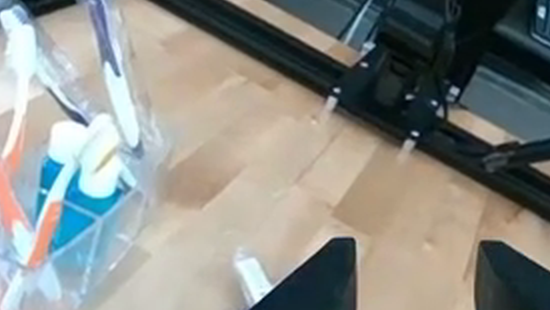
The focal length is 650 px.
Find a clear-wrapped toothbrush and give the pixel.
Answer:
[89, 9]

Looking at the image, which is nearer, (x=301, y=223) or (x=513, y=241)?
(x=301, y=223)

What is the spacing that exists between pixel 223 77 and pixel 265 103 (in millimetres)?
59

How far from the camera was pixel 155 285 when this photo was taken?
1.599 ft

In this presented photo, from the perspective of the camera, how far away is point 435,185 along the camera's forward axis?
728 mm

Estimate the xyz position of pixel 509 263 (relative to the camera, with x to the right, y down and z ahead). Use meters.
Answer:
(0.034, 0.016, 0.091)

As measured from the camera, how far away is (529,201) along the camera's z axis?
748 millimetres

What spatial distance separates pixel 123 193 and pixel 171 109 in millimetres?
246

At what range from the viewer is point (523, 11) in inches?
45.58

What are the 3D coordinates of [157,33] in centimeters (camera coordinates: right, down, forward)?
(-13.8, -14.5, 79.3)

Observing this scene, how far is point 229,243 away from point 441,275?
0.206 meters

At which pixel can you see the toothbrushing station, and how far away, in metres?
(29,269), 0.382 metres

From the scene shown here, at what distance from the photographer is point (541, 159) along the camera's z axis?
728 mm

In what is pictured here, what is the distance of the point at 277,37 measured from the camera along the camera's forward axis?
2.828 ft

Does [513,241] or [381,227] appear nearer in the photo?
[381,227]

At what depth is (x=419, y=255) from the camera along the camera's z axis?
61.2 cm

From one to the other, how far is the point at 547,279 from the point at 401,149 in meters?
0.691

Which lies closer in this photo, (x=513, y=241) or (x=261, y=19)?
(x=513, y=241)

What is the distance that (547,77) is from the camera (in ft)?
3.568
